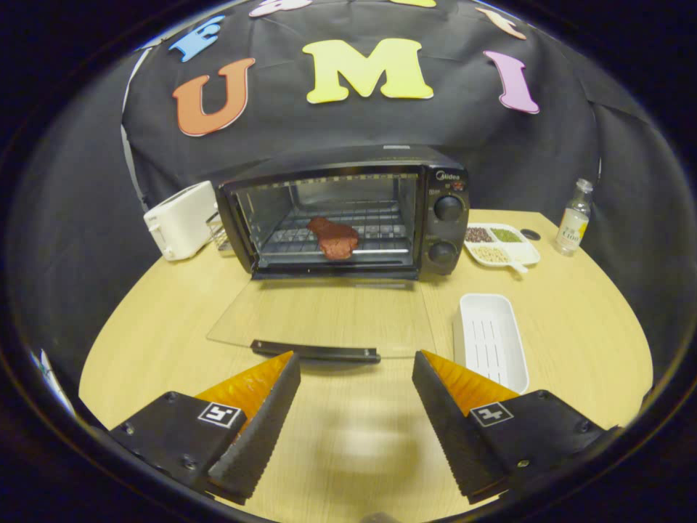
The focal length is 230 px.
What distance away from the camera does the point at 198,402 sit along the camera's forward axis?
6.4 cm

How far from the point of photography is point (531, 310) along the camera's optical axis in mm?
262

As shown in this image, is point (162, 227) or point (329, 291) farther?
point (162, 227)

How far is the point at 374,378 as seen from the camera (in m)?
0.225

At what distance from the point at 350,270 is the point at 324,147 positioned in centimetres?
45.3

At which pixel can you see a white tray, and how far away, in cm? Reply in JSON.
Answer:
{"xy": [490, 340], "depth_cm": 23.0}

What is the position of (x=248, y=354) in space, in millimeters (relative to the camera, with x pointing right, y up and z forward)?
(-134, -141, 267)

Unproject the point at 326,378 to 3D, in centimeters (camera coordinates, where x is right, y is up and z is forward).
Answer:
(-2.6, -15.0, 23.0)

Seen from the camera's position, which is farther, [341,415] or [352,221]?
[352,221]

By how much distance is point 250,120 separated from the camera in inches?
20.62

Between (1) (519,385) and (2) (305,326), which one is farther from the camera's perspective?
(2) (305,326)

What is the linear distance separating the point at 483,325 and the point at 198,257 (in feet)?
2.067

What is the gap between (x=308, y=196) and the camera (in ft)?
1.762

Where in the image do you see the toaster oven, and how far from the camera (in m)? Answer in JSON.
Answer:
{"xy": [352, 211], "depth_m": 0.513}

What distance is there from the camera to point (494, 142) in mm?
517

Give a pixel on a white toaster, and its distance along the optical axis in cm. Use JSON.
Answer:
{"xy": [179, 220], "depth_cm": 44.8}

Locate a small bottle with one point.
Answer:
(573, 218)

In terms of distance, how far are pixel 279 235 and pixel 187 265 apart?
0.299m

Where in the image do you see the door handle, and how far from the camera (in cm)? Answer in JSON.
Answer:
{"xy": [316, 351], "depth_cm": 20.9}

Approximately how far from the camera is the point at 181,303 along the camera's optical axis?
1.212ft

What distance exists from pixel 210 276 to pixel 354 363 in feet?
1.263

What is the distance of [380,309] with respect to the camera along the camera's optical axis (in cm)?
32.1

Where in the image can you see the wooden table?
(584, 319)
